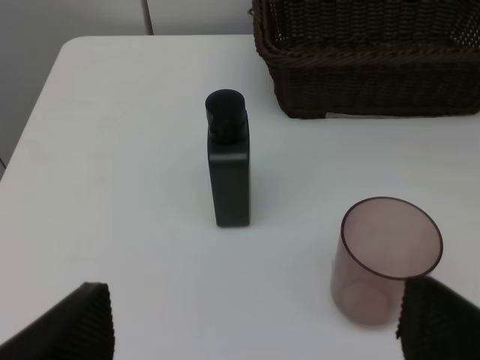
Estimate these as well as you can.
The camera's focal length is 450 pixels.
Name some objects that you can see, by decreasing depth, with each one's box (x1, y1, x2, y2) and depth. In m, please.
- dark brown wicker basket: [253, 0, 480, 118], 0.442 m
- pink translucent cup: [331, 197, 443, 326], 0.355 m
- black bottle: [206, 90, 250, 227], 0.353 m

